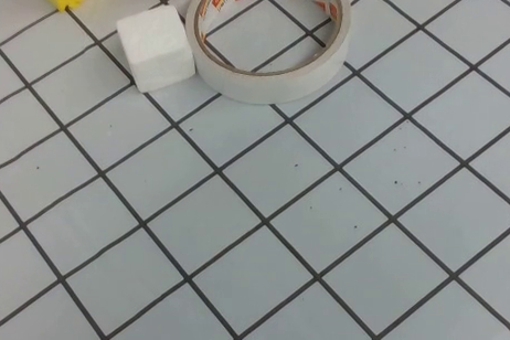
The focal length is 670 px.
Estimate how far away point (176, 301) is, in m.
0.322
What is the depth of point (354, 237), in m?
0.329
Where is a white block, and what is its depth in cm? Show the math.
Pixel: (152, 34)
Endpoints: (144, 11), (169, 84)
Apparent span = √((169 − 144)² + (84 − 11)²) = 77 px
Actual span ≈ 4.1 cm
Distance from the camera = focal length × actual span / apparent span = 670 × 4.1 / 77 = 35.7 cm
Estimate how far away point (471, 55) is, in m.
0.376
